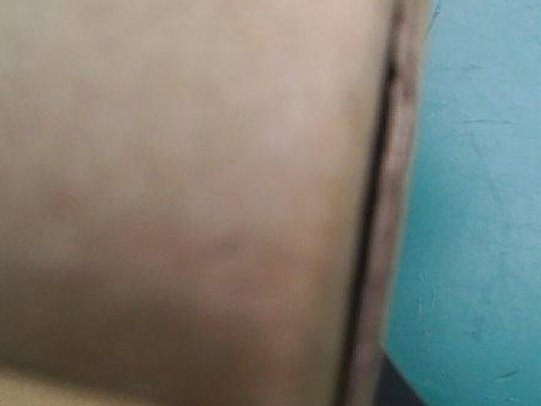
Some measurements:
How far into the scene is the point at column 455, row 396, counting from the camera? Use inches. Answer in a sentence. From where the picture was taken, the point at column 455, row 396 is about 10 in away.
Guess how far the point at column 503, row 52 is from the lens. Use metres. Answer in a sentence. Along the camera's viewing axis, the point at column 503, row 52 is 0.23 m out.
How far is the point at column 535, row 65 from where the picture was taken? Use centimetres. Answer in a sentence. From where the picture was taken, the point at column 535, row 65 is about 22 cm away.
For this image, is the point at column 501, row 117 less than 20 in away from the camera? Yes.
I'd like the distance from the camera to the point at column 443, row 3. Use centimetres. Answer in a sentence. In camera coordinates, the point at column 443, row 3 has a depth of 23 cm.
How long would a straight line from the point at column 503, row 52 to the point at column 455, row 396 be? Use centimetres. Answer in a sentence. The actual distance between the point at column 503, row 52 and the point at column 455, row 396 is close to 14 cm.
